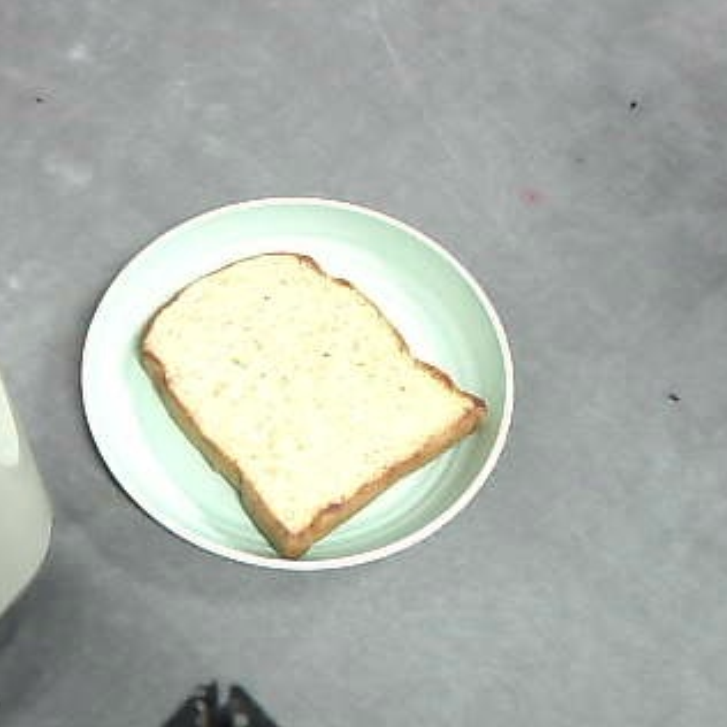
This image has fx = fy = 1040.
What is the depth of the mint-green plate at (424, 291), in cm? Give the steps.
Actual size ≈ 20.1 cm
Edges: (81, 384), (511, 384)
Size in pixels = 511 - 81 = 430 px
Depth = focal length × actual size / size in pixels = 1040 × 20.1 / 430 = 48.6 cm
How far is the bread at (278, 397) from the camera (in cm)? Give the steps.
Actual size ≈ 11.2 cm
Edges: (205, 454), (384, 317)
Size in pixels = √((384 - 205)² + (454 - 317)²) = 225 px
Depth = focal length × actual size / size in pixels = 1040 × 11.2 / 225 = 51.8 cm
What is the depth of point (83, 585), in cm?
46.8
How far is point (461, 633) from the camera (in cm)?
45.6
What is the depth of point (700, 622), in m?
0.46
